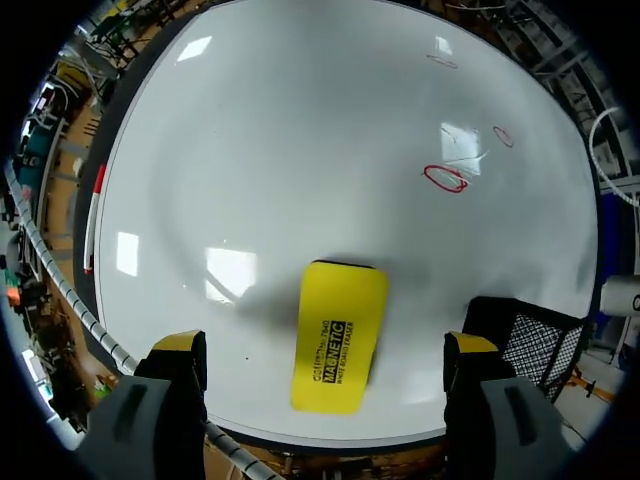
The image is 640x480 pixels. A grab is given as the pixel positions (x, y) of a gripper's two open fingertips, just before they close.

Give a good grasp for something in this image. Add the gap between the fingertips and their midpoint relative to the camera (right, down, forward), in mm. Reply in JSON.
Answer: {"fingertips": [[282, 333], [381, 343]], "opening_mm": 70, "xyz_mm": [5, 66, 134]}

